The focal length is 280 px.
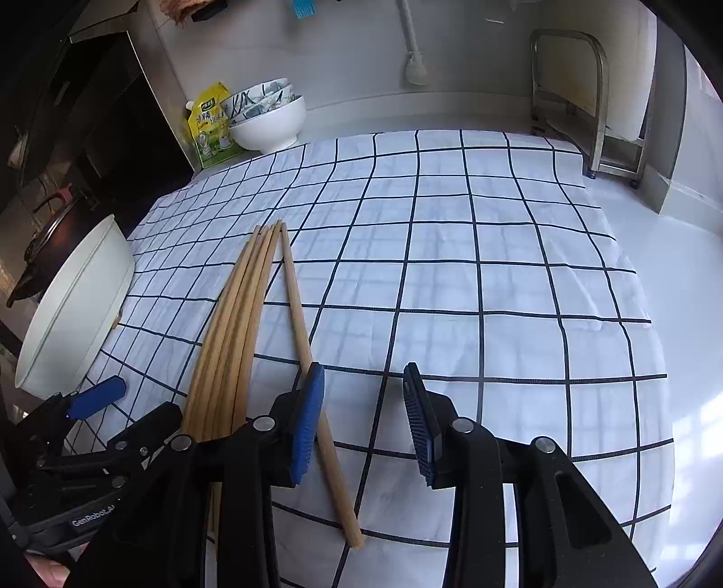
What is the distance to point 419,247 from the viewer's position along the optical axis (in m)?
0.18

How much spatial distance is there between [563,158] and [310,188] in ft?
0.87

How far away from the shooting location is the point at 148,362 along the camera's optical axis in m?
0.18

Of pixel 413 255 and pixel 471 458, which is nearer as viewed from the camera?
pixel 471 458

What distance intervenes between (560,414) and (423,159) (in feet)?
0.83

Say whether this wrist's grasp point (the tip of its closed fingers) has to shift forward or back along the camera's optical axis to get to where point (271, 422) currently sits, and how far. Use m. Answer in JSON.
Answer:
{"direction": "back", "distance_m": 0.053}

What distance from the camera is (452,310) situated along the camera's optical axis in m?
0.15

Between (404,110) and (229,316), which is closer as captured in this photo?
(229,316)

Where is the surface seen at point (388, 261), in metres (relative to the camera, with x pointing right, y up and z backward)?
(0.017, 0.031, -0.181)

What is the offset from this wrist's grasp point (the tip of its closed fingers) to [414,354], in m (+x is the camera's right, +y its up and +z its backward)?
(0.025, 0.013, -0.009)

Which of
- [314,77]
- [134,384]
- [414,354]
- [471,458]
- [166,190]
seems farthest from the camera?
[166,190]

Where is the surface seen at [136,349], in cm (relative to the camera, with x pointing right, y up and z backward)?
(-20.9, -3.8, -19.0)

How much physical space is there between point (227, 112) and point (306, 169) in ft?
0.65

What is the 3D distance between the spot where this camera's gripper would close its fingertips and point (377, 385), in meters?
0.007

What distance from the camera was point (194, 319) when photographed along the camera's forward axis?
0.19m

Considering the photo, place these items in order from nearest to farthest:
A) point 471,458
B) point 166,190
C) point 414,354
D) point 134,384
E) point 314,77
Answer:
point 471,458 → point 414,354 → point 134,384 → point 314,77 → point 166,190

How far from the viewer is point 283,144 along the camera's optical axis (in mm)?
387

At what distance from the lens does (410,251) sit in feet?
0.60

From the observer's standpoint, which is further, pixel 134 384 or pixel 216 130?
pixel 216 130

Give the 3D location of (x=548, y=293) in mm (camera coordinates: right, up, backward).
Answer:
(109, 9, -137)

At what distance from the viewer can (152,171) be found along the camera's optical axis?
1.516 ft

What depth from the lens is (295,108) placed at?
1.101 feet

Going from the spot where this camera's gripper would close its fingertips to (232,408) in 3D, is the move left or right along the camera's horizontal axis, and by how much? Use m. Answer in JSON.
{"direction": "left", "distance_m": 0.074}

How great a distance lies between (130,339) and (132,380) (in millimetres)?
54

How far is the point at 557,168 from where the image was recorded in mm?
197

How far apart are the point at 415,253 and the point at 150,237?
1.352ft
